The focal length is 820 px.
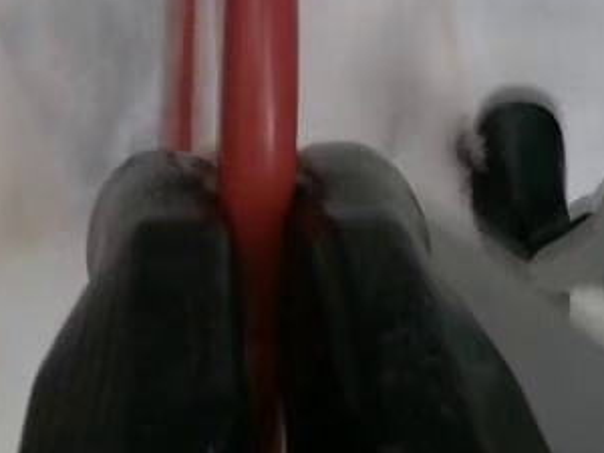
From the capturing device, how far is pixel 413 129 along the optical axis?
0.640 m

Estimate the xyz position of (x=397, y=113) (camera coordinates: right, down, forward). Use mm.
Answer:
(72, -87, 636)

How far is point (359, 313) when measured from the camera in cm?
6.7

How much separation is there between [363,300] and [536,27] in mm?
613

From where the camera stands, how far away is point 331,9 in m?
0.612

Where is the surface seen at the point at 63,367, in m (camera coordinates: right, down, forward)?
(-0.019, 0.011, 0.065)

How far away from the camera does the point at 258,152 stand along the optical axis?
82mm

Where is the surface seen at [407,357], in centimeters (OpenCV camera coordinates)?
(0.8, 1.0, 6.4)

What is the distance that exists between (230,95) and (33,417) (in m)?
0.036

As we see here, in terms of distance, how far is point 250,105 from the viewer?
0.082 metres

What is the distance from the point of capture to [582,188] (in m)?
0.666

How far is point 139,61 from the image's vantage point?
0.604 meters

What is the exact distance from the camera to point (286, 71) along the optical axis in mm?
83

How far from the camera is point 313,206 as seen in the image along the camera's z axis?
0.259 ft
